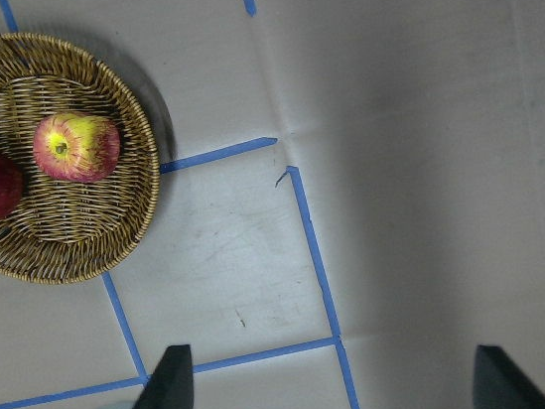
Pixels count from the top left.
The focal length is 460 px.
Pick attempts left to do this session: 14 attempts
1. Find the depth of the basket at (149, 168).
458 mm.
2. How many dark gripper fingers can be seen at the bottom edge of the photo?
Two gripper fingers can be seen.
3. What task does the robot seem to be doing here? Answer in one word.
Picking
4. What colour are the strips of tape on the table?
The strips of tape are blue.
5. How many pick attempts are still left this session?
There are 14 attempts left this session.
